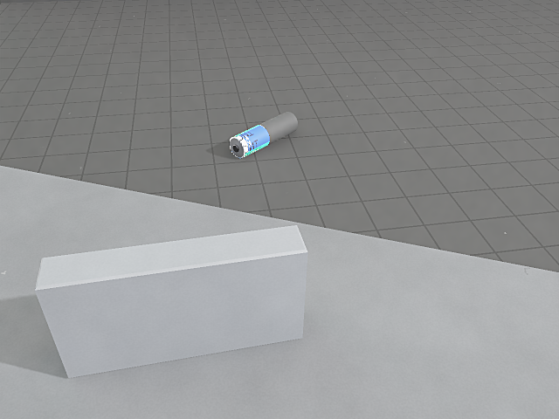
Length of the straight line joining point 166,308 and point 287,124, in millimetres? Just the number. 187
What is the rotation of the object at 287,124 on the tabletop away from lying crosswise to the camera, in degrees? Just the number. 47
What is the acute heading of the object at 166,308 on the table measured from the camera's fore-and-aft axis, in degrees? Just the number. 77
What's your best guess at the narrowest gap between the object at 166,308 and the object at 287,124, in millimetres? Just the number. 127
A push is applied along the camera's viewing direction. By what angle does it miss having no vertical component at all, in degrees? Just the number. 37
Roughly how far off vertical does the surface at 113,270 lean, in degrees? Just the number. 90
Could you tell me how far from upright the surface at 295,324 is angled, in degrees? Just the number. 0
